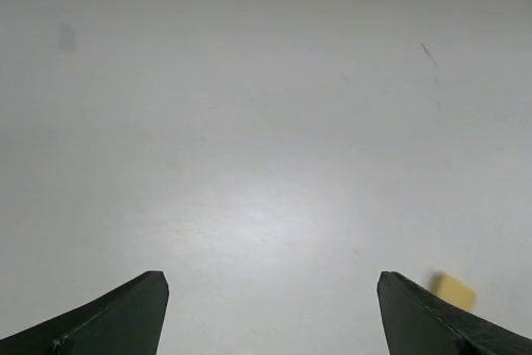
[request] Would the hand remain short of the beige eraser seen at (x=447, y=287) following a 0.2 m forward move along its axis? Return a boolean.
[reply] False
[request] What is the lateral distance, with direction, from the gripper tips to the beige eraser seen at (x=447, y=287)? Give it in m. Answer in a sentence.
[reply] The left/right gap between the gripper fingers and the beige eraser seen at (x=447, y=287) measures 0.127 m right.
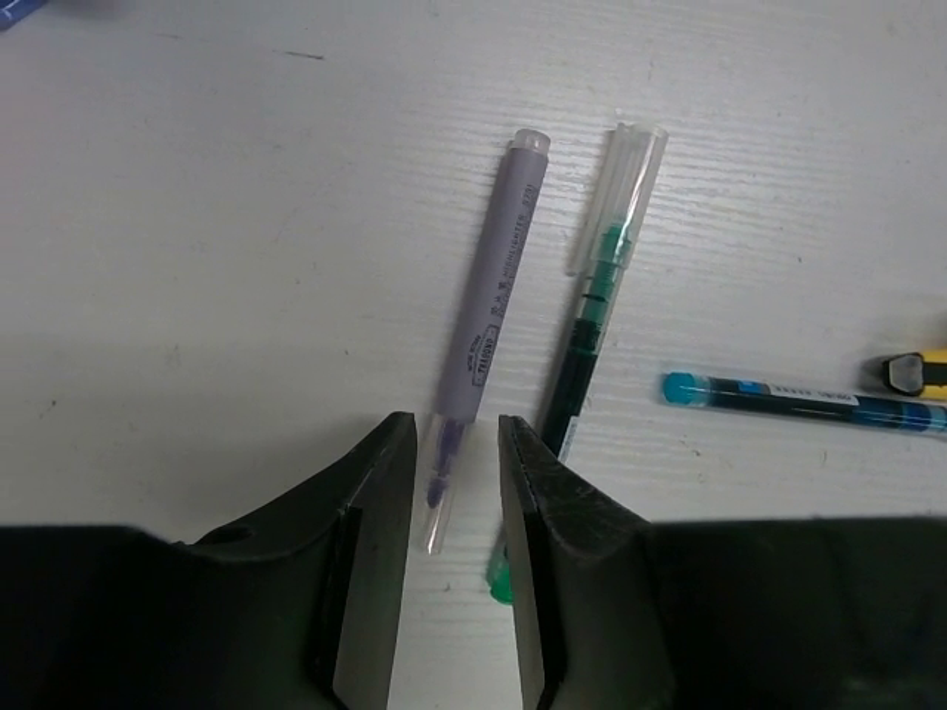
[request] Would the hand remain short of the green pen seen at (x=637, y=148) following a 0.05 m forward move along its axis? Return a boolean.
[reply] True
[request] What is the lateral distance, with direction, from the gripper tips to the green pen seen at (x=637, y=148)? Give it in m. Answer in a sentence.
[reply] The left/right gap between the gripper fingers and the green pen seen at (x=637, y=148) measures 0.052 m right.
